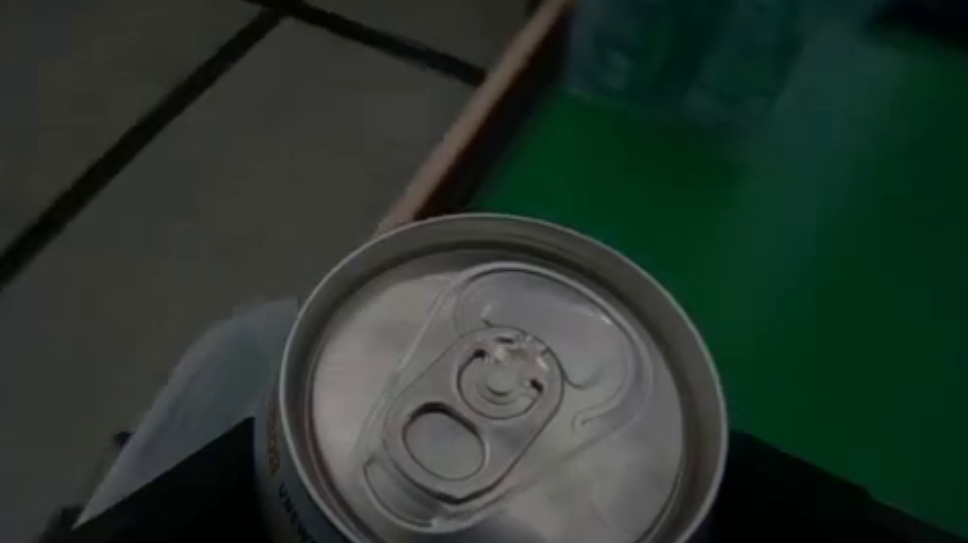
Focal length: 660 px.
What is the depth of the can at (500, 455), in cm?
7.8
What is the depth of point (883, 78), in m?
0.480
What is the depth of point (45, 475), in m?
1.220
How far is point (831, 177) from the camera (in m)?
0.434
